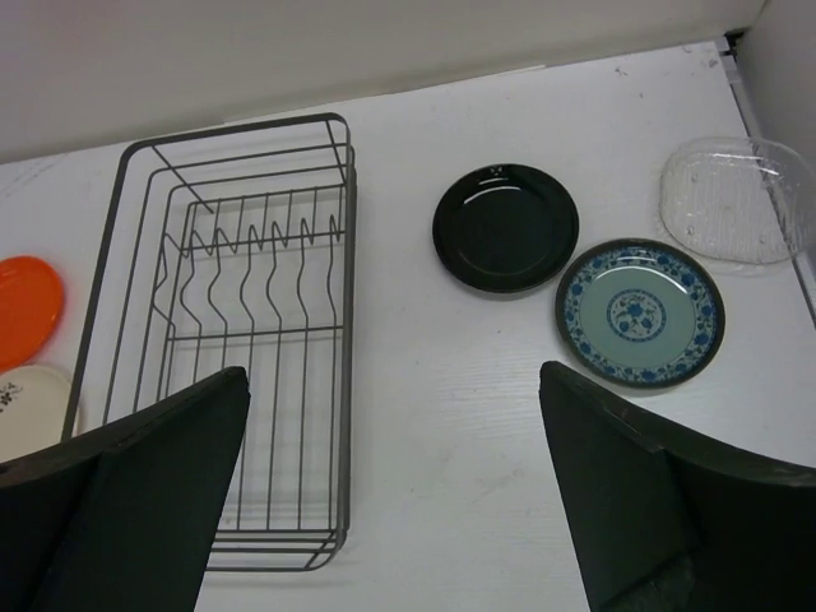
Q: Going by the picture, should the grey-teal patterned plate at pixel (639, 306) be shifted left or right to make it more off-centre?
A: right
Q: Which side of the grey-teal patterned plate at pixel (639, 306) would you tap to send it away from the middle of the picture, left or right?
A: left
